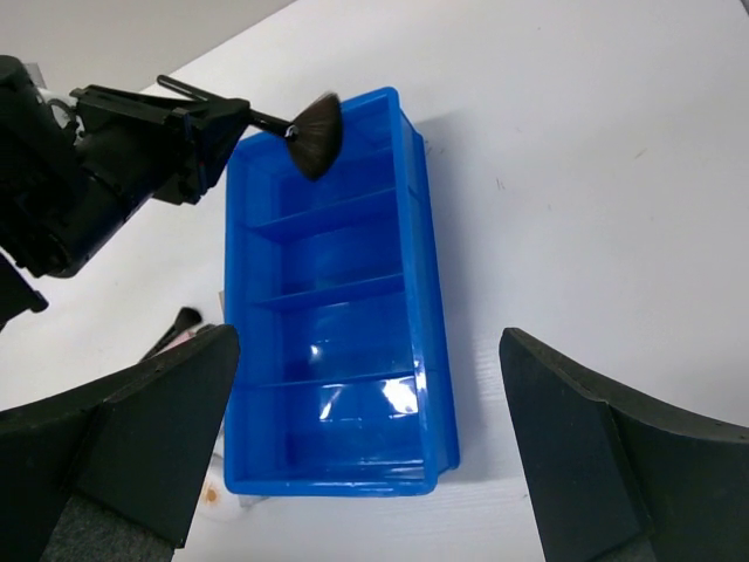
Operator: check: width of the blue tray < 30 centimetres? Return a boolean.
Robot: True
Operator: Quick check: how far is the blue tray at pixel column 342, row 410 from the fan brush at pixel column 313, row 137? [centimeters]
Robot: 26.0 centimetres.
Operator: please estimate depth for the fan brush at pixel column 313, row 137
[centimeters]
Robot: 38.9 centimetres.
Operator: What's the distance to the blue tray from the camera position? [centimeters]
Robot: 45.6 centimetres.
